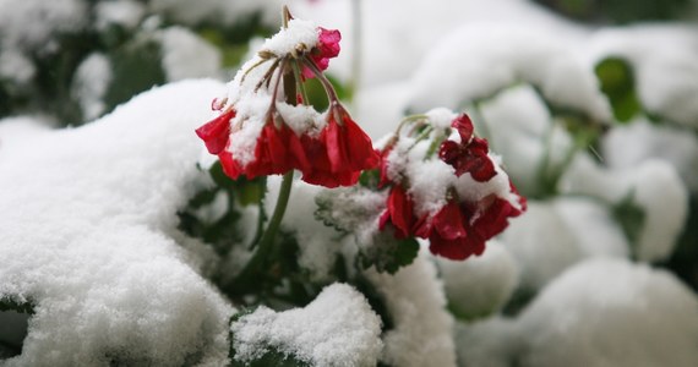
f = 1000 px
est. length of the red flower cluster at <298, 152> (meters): 0.074
